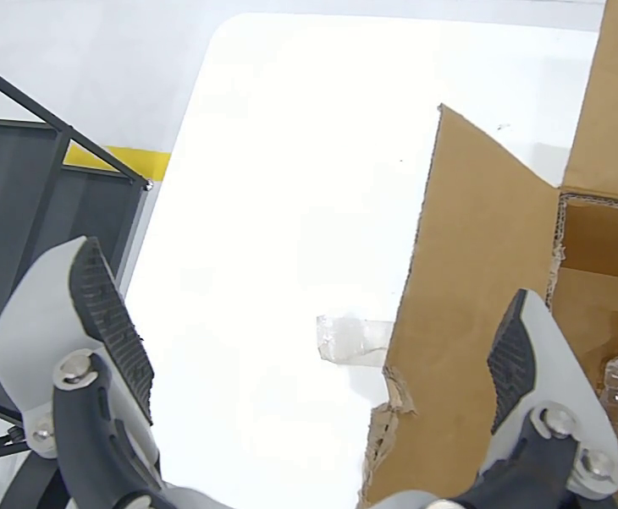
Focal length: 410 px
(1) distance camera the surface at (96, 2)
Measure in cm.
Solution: Roughly 148.8 centimetres from the viewpoint.
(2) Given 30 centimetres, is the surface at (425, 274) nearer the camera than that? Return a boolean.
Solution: true
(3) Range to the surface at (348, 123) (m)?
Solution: Around 0.484 metres.
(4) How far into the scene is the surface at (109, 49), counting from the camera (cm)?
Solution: It's 141.4 centimetres away.
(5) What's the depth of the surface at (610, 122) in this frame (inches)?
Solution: The surface at (610, 122) sits about 9.9 inches away.
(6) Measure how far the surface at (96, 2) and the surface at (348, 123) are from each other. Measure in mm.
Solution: Around 1544 millimetres.
